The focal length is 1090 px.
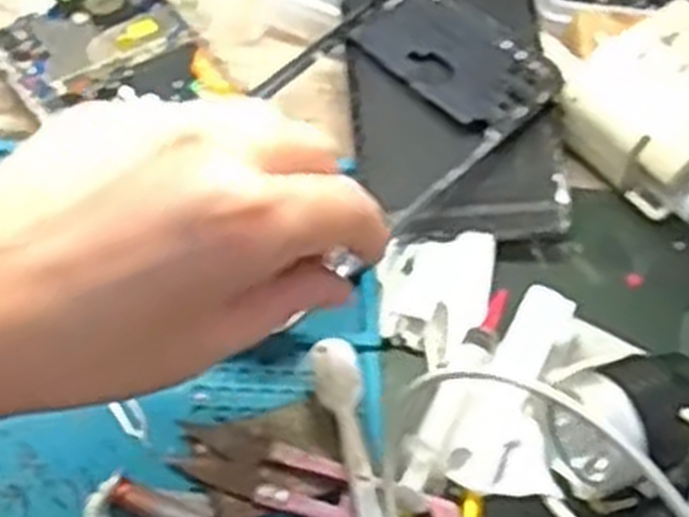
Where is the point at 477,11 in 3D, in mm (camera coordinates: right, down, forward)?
(55, -104, 482)

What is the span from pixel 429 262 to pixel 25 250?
0.197m

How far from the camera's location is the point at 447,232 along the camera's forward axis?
43.6 centimetres

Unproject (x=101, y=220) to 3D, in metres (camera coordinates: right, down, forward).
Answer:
(-0.061, -0.010, 0.271)

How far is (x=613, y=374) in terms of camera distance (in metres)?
0.385

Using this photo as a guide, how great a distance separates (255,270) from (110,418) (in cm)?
11.9

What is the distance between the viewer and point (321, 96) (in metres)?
0.481

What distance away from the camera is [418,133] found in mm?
453

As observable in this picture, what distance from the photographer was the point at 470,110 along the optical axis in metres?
0.453

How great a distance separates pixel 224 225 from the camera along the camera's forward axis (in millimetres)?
273

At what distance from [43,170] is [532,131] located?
22.9cm

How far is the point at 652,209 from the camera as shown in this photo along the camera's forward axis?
18.16 inches

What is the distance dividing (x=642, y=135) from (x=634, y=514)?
0.148 metres

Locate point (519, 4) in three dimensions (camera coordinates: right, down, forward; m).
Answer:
(0.073, -0.107, 0.482)

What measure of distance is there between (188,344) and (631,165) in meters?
0.234

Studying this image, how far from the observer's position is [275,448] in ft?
1.224

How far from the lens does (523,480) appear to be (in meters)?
0.386
